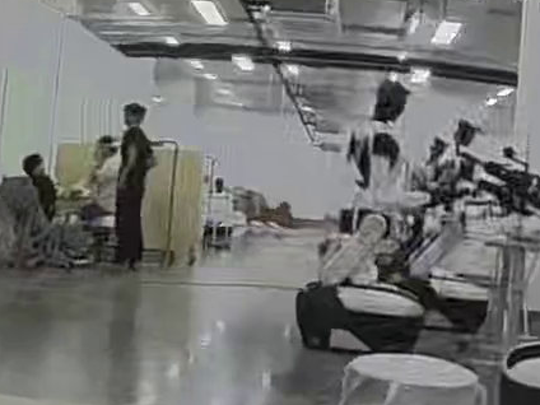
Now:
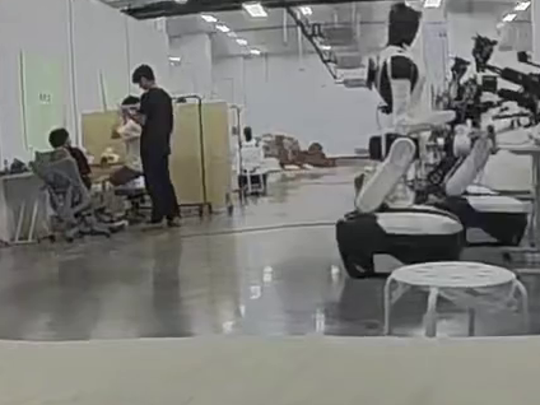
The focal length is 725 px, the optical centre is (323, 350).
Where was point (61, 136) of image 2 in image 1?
[34, 162]
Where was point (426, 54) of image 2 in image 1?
[408, 132]
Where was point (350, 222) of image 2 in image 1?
[312, 292]
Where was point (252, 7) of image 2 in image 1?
[241, 59]
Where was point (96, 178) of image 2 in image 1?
[61, 210]
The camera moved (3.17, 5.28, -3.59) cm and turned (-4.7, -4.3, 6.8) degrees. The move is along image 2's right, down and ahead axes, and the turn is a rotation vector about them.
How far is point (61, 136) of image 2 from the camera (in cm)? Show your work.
In image 1: (34, 162)
Lens distortion: too large to triangulate
Estimated depth: about 685.6 cm
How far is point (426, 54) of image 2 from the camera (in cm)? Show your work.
In image 1: (408, 132)
Lens distortion: too large to triangulate
Estimated depth: about 405.7 cm
